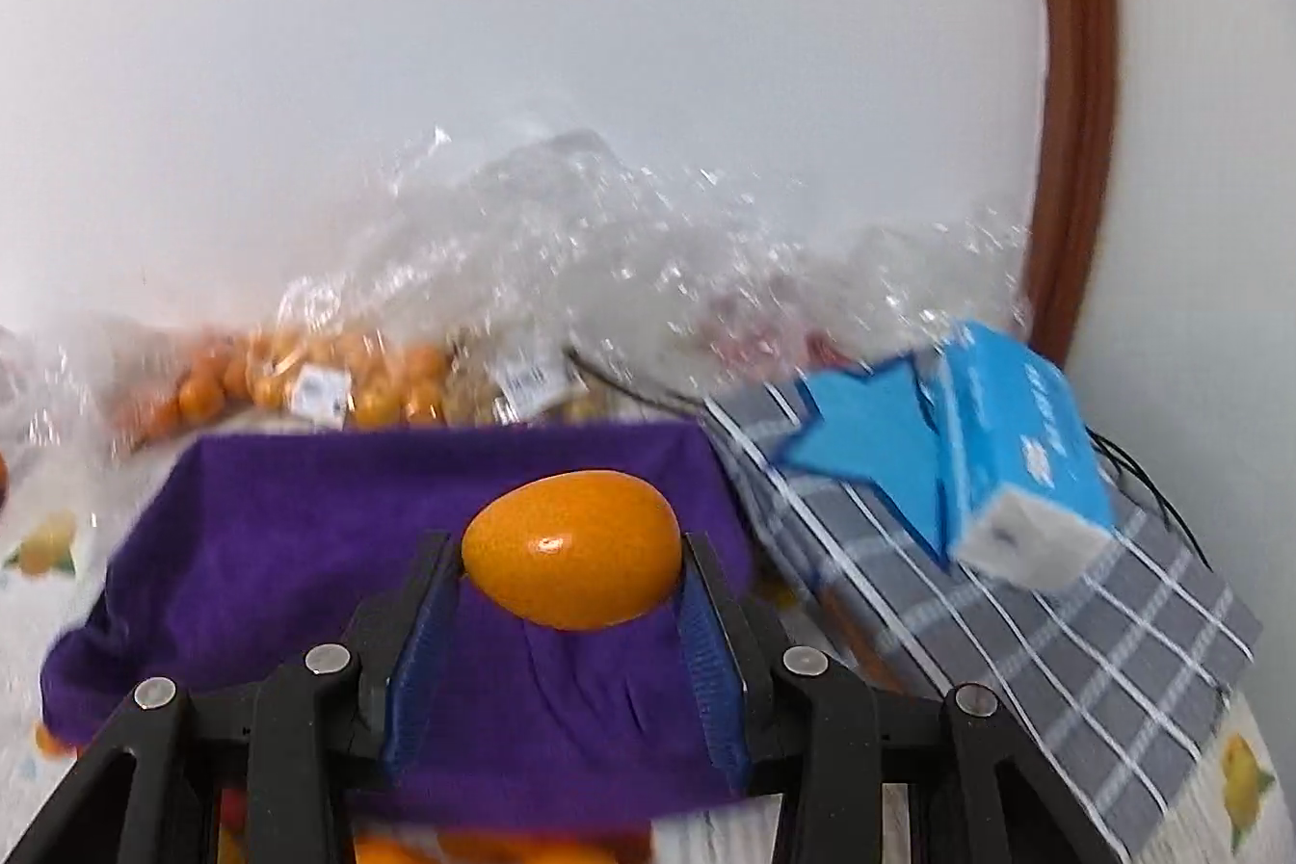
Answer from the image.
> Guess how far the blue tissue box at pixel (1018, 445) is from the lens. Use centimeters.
~22.1 centimeters.
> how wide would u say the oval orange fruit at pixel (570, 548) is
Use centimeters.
~4.0 centimeters.
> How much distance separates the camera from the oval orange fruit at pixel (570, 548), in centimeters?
~9.7 centimeters.
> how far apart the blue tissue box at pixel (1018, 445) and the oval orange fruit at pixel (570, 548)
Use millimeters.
~248 millimeters.
